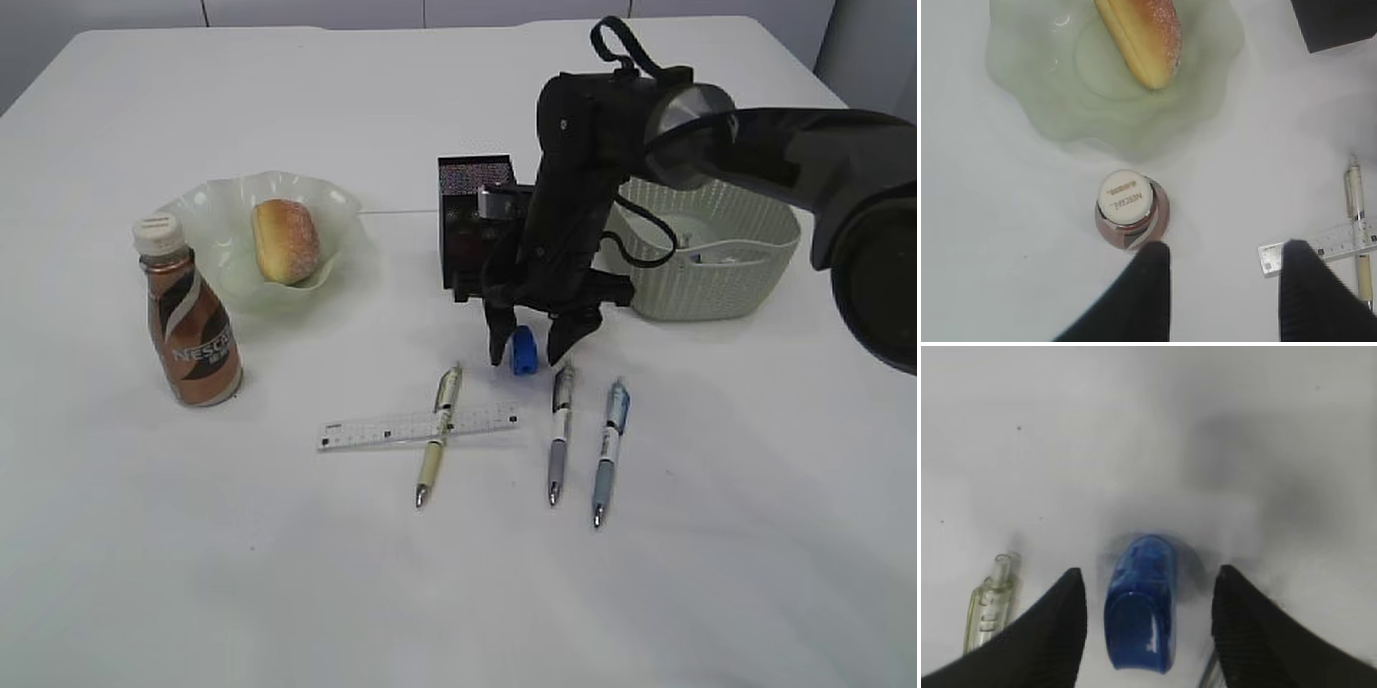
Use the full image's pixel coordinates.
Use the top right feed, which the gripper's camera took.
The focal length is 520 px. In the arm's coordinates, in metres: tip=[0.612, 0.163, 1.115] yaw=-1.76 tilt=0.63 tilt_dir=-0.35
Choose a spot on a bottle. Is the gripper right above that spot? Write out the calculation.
Bottle: pixel (1130, 207)
Where the gripper would land: (1176, 274)
Error right in the image ~ -0.034 m
Error up in the image ~ 0.039 m
Image right, in the arm's axes = (cos(yaw), sin(yaw)) = (cos(-1.76), sin(-1.76)) = (-0.188, -0.982)
Image up, in the arm's axes = (-sin(yaw), cos(yaw)) = (0.982, -0.188)
Move = error right * image right + error up * image up = -0.034 * (-0.188, -0.982) + 0.039 * (0.982, -0.188) = (0.045, 0.026) m
Goal = tip + move = (0.612, 0.163) + (0.045, 0.026) = (0.657, 0.189) m
Length of the move = sqrt(0.045**2 + 0.026**2) = 0.052 m
Lined up (within 0.02 m)? 0.052 >= 0.02, so no
